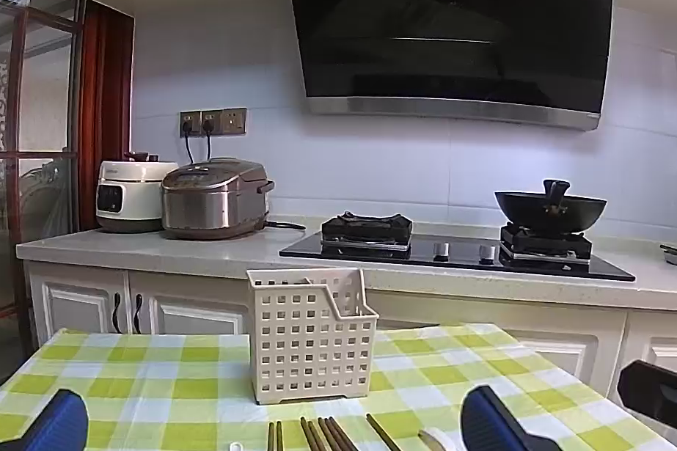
Question: Width of the basket at (313, 342) please. In mm, please. Digits only.
Answer: 149

Question: How far away from the viewer does the checked tablecloth at (143, 444) sit in mm? Digits only.
Answer: 429

Question: Please tell me the depth of the basket at (313, 342) as seen from the camera. In mm, please. Digits only.
Answer: 513

Question: Estimate the real-world distance between the checked tablecloth at (143, 444) and the basket at (313, 342). In mm, please. Digits only.
Answer: 221

